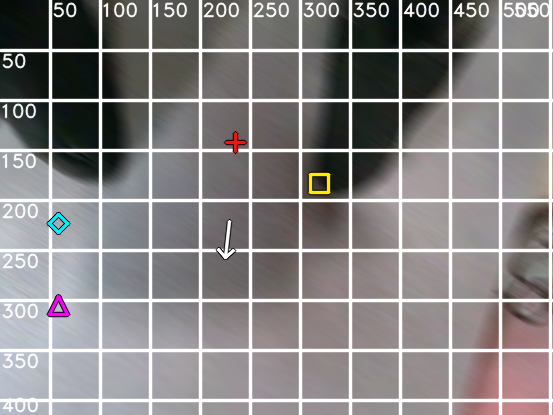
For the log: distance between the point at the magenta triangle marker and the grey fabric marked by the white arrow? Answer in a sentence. The point at the magenta triangle marker and the grey fabric marked by the white arrow are 3.8 cm apart.
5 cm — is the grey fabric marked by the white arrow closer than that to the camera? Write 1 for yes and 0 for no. 0
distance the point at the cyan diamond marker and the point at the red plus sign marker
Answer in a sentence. The actual distance between the point at the cyan diamond marker and the point at the red plus sign marker is close to 4.5 cm.
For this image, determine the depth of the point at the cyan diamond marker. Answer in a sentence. The estimated depth of the point at the cyan diamond marker from the camera is 9.4 cm.
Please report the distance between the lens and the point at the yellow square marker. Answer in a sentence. The point at the yellow square marker lies at roughly 9.9 cm from the camera.
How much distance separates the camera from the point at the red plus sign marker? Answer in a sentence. From where the picture was taken, the point at the red plus sign marker is about 9.3 cm away.
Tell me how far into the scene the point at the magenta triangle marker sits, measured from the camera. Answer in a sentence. From the lens, the point at the magenta triangle marker is about 9.1 cm away.
